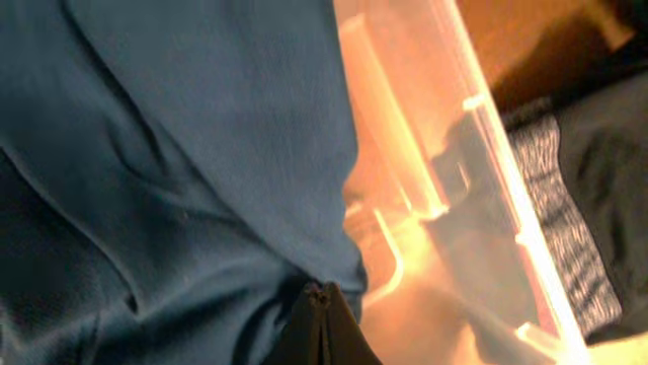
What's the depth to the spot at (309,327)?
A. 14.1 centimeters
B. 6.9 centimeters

B. 6.9 centimeters

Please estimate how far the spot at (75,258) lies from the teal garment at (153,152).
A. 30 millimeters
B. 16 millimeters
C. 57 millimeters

C. 57 millimeters

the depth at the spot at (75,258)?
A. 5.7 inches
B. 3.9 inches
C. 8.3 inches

A. 5.7 inches

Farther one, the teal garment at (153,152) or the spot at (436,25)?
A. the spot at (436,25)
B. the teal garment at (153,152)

B. the teal garment at (153,152)

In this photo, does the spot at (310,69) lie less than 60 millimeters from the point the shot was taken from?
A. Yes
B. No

B. No

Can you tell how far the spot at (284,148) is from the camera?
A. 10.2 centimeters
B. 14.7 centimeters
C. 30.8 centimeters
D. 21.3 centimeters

B. 14.7 centimeters

